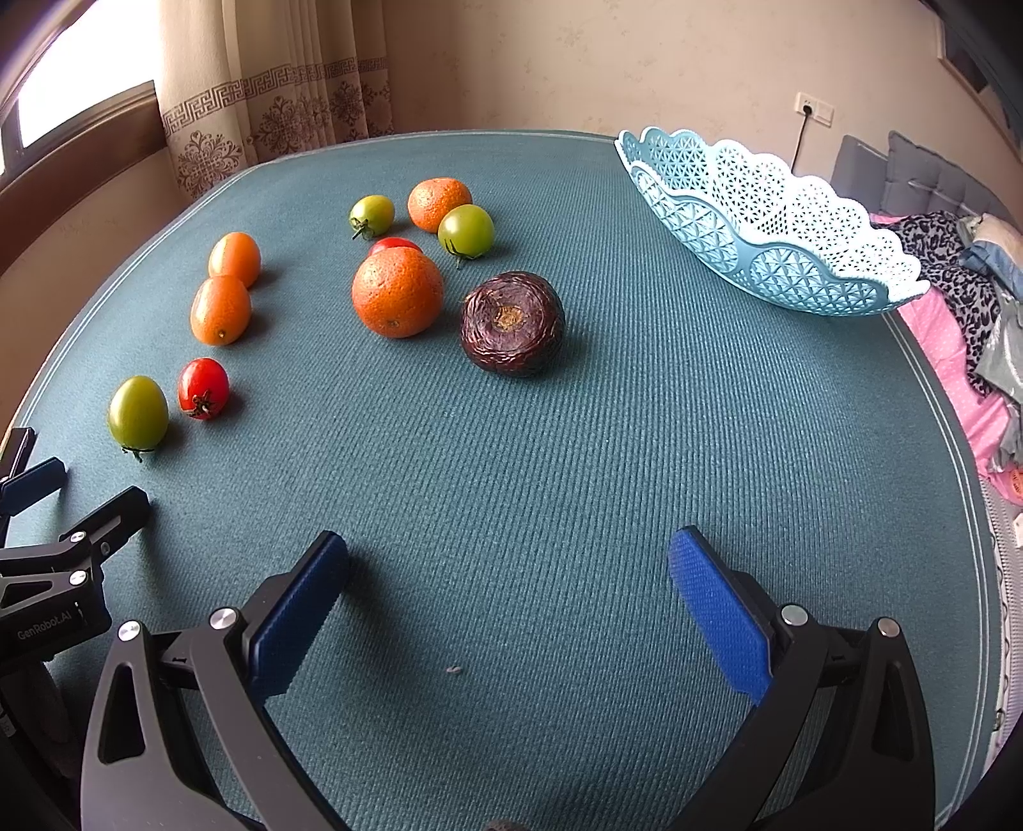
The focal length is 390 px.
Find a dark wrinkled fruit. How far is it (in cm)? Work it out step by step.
Position in the image: (513, 316)
Opposite edges: (461, 324), (564, 324)
Apparent size = 564 − 461 = 103 px
True size ≈ 3.8 cm
Depth = focal length × true size / apparent size = 390 × 3.8 / 103 = 14.4 cm
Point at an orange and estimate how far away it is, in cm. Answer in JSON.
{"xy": [396, 287], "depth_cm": 14.0}
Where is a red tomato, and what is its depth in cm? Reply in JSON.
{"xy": [204, 388], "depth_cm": 13.2}
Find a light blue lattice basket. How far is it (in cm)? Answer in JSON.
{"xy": [754, 246], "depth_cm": 12.6}
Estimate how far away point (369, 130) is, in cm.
102.8
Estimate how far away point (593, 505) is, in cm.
11.8
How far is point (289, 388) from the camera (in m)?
0.150
